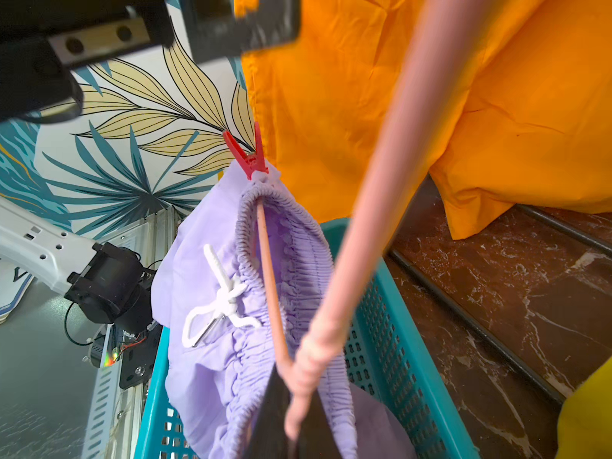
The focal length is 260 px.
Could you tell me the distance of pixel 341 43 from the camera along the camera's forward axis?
33.1 cm

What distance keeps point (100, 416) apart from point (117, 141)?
1.567 ft

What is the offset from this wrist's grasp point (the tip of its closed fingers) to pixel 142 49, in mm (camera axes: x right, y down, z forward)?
(-68, -125, 14)

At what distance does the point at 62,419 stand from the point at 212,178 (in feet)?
1.66

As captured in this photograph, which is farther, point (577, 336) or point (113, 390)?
point (113, 390)

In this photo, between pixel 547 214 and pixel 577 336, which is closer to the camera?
pixel 577 336

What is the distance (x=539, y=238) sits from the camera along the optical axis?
376 mm

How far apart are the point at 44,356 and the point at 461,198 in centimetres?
73.6

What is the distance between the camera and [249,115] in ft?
2.00

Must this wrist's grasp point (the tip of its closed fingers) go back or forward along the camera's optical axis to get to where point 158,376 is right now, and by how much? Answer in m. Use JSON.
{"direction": "forward", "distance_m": 0.158}

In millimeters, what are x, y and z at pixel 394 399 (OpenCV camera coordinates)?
(91, 165, 277)

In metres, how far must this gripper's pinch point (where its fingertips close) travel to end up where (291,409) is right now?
0.03

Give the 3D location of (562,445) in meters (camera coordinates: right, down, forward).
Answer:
(0.208, 0.164, 0.227)

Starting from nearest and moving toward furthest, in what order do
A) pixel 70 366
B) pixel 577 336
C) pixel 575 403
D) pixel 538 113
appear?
pixel 575 403 < pixel 577 336 < pixel 538 113 < pixel 70 366

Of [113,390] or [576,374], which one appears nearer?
[576,374]

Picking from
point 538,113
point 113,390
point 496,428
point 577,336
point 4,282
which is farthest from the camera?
point 4,282

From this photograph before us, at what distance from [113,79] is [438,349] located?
0.68 metres

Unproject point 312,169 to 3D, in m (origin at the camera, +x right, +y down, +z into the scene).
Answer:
(0.009, -0.100, 0.456)

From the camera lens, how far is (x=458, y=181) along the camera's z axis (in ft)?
1.24

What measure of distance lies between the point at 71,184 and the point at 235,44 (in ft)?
2.22

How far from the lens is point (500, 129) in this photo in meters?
0.35

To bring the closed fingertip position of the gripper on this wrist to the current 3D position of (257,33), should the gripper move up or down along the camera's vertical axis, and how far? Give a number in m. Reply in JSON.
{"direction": "up", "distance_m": 0.106}

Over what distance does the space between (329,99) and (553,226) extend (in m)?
0.35

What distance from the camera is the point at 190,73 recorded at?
515 mm

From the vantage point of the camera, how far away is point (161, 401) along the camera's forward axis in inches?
9.70

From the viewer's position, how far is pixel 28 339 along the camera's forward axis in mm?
463

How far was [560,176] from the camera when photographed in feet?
1.12
